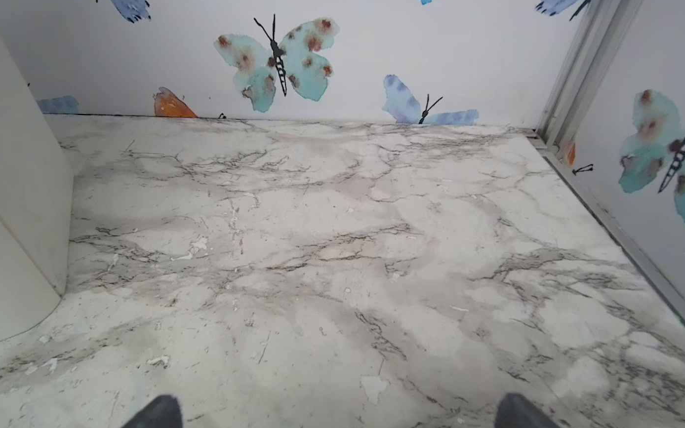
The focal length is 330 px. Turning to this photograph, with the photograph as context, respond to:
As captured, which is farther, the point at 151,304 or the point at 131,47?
the point at 131,47

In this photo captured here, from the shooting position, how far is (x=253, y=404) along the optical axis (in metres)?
0.17

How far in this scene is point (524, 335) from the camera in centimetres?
21.6

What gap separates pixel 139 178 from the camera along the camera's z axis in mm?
317

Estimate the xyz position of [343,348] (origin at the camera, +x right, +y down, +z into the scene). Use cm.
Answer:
(0.0, 7.7, 20.2)

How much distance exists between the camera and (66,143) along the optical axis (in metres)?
0.36

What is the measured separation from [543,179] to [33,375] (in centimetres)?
43.0

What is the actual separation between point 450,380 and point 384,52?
1.163 ft

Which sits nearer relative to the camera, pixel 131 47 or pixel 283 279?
pixel 283 279

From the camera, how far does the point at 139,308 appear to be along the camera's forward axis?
0.699 ft

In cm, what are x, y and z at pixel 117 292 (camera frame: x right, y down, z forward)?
(-15.5, 5.1, 22.1)

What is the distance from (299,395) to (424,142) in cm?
30.0

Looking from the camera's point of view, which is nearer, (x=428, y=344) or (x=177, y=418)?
(x=177, y=418)

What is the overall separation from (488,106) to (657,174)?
7.48 inches

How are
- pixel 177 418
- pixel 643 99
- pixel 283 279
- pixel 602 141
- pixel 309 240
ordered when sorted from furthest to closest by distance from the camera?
pixel 602 141 → pixel 643 99 → pixel 309 240 → pixel 283 279 → pixel 177 418

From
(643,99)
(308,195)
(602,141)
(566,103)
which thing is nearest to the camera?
(308,195)

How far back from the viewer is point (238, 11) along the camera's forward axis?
0.39m

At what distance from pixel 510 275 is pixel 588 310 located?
51 millimetres

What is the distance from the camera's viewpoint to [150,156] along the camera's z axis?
0.35 m

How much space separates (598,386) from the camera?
0.20 m

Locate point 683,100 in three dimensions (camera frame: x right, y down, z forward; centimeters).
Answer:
(30.6, -9.4, 31.5)

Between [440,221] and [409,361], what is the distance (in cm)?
12.9

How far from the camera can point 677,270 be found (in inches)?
12.33
